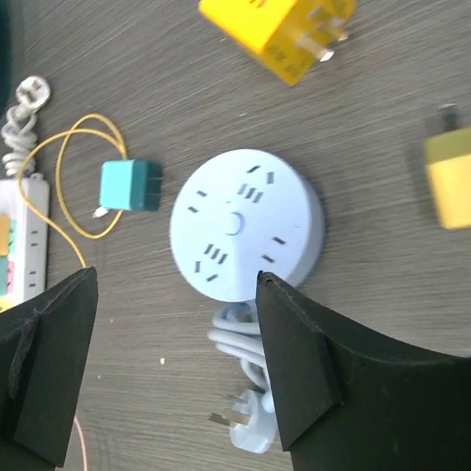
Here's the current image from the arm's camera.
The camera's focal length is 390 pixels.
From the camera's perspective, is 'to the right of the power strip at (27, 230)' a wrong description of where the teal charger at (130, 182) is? no
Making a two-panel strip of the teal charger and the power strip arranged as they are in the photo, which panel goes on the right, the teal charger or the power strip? the teal charger
